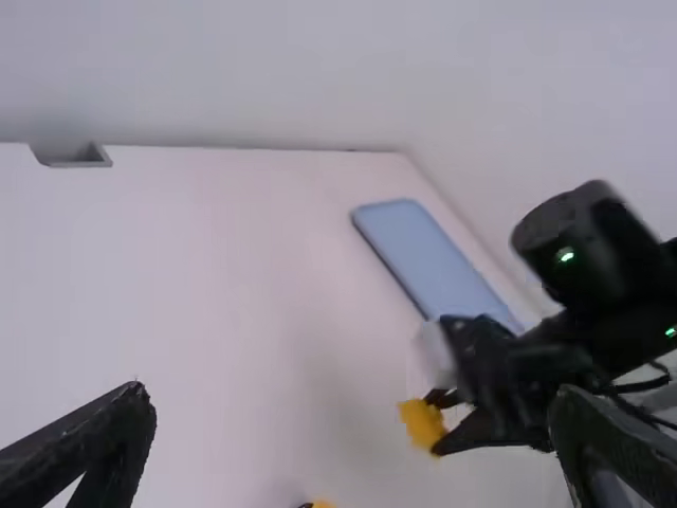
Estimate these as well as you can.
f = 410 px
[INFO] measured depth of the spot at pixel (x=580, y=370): 0.268 m.
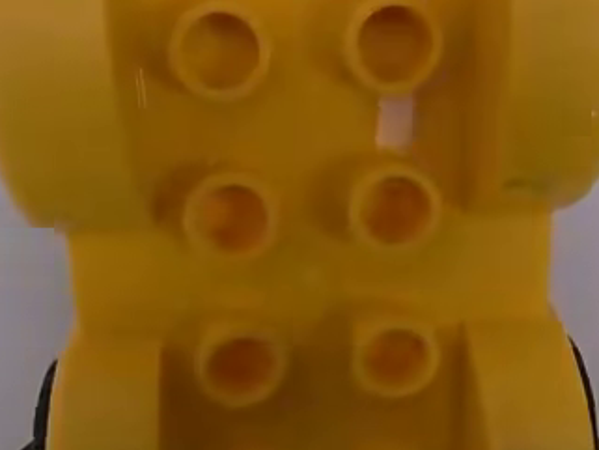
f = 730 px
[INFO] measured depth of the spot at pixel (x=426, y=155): 0.071 m.
